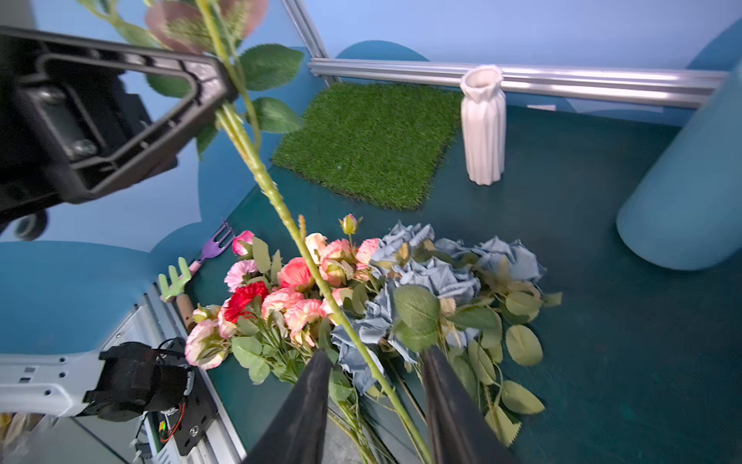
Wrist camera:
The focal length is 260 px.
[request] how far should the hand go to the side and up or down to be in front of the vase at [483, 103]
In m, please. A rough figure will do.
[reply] right by 0.14 m and up by 0.06 m
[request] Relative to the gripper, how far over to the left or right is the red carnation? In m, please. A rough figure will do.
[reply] left by 0.21 m
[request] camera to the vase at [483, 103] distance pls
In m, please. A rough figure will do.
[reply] approx. 0.34 m
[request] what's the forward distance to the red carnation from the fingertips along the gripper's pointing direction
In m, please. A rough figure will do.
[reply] approx. 0.26 m
